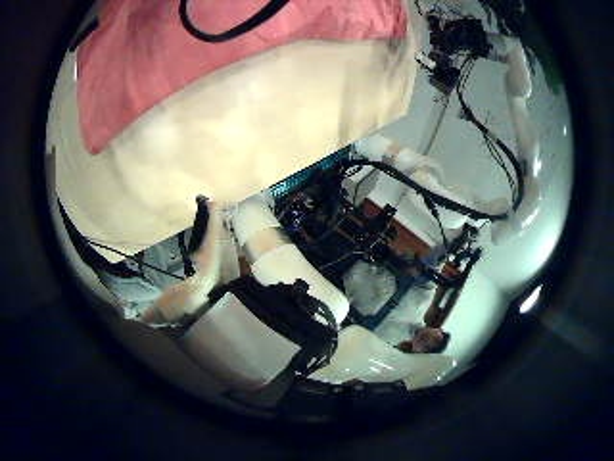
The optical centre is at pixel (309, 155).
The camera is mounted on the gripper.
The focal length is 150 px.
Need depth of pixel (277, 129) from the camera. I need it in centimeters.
It's roughly 25 cm from the lens.

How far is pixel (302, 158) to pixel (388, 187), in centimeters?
Around 150 cm.

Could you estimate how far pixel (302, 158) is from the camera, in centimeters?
Maybe 33 cm.

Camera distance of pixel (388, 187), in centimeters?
Around 148 cm.

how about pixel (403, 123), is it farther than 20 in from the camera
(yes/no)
Yes.

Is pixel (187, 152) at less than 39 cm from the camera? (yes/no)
Yes.

